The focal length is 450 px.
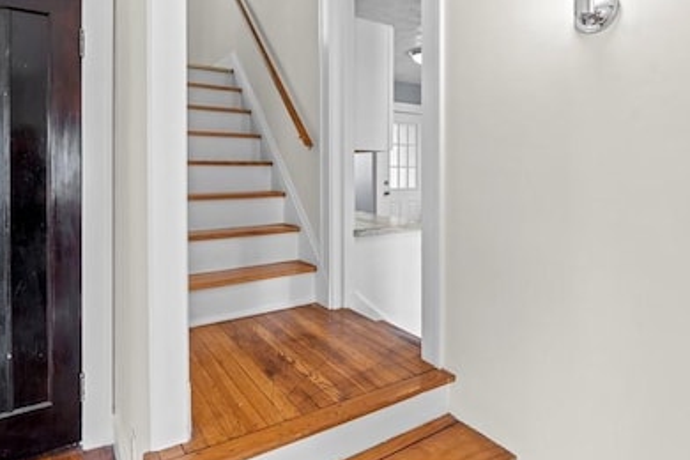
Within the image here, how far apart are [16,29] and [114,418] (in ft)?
5.73

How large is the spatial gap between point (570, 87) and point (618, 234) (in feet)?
1.41

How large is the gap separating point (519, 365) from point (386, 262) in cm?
174

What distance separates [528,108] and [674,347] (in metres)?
0.75

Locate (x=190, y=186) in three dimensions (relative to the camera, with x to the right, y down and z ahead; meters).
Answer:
(-0.90, -0.27, 2.68)

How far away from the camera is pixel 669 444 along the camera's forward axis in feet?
3.70

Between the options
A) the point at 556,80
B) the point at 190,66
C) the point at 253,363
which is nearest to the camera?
the point at 556,80

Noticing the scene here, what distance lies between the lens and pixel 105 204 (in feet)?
6.85

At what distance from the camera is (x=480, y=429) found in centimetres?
166

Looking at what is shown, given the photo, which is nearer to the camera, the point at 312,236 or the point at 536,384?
the point at 536,384

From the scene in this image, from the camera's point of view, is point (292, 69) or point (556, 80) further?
point (292, 69)

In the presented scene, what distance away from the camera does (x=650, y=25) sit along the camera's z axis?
1024 mm

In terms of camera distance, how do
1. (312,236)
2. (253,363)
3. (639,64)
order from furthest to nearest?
(312,236) → (253,363) → (639,64)

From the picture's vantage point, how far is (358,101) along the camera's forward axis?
301cm

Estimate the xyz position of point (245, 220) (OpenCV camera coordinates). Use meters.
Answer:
(-0.59, -0.08, 2.74)

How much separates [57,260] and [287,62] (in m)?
1.63

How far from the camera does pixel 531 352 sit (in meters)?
1.45

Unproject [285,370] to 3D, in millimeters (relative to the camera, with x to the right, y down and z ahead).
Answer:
(-217, 515, 1788)

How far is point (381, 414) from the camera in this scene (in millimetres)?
1593

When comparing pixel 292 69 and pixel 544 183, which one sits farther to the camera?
pixel 292 69

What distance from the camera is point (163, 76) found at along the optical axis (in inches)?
45.9

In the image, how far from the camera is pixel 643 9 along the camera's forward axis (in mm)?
1031

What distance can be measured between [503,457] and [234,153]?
2.31 metres
